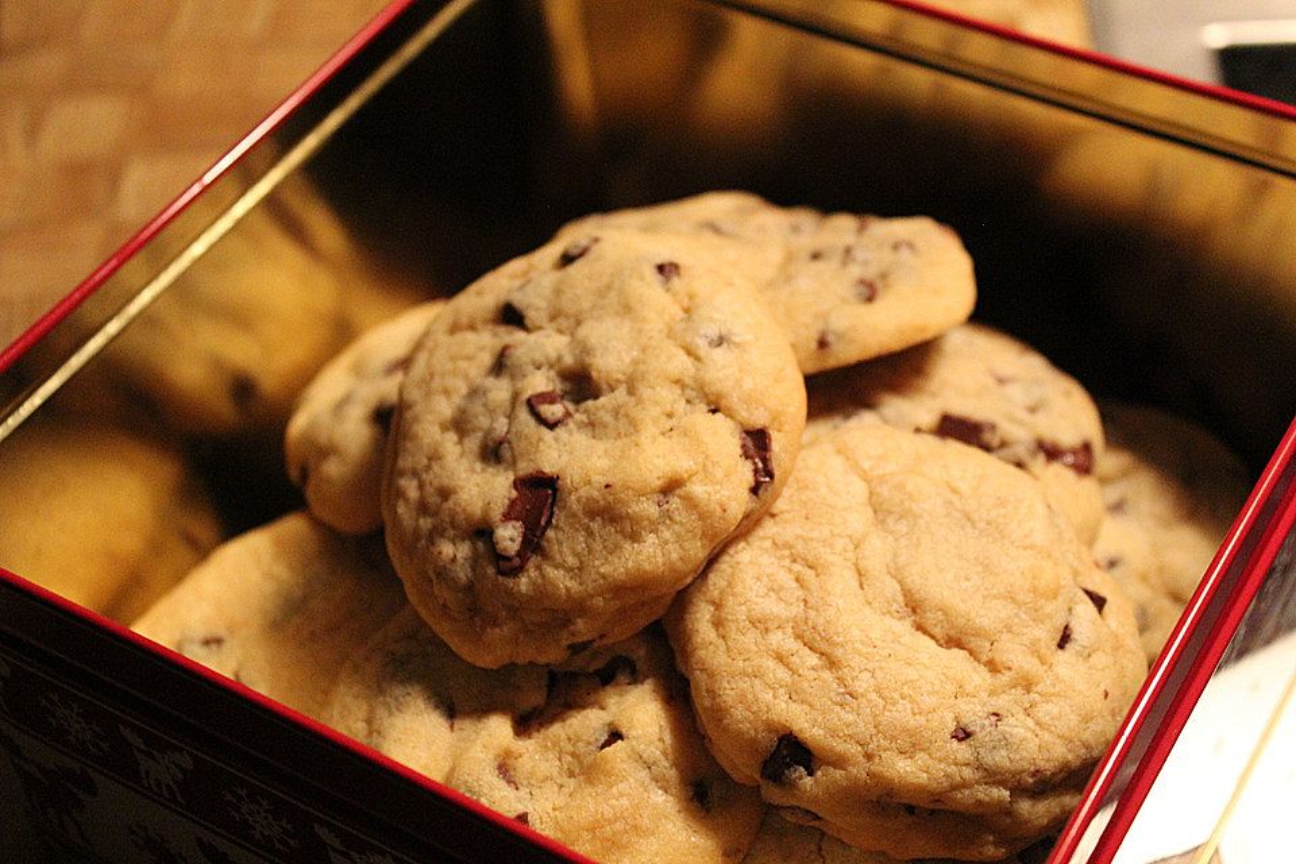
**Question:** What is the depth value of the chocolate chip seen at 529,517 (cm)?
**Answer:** 30.0

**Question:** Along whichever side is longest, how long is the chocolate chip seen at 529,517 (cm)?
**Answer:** 1.6

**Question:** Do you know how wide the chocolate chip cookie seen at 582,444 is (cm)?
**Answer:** 6.8

